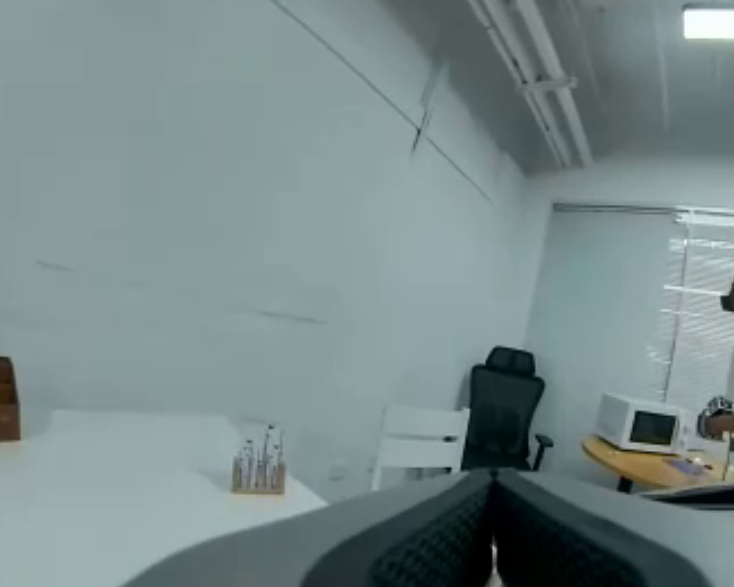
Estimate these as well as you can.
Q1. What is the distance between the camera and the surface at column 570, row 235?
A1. The camera is 229.2 cm from the surface at column 570, row 235.

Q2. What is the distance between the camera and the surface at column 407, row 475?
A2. The camera is 202.6 cm from the surface at column 407, row 475.

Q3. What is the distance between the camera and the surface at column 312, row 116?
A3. The camera is 135.7 cm from the surface at column 312, row 116.

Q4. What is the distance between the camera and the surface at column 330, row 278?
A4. The camera is 153.2 cm from the surface at column 330, row 278.

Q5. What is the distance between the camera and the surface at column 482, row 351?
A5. The camera is 245.8 cm from the surface at column 482, row 351.

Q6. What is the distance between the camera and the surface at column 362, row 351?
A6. The camera is 168.9 cm from the surface at column 362, row 351.

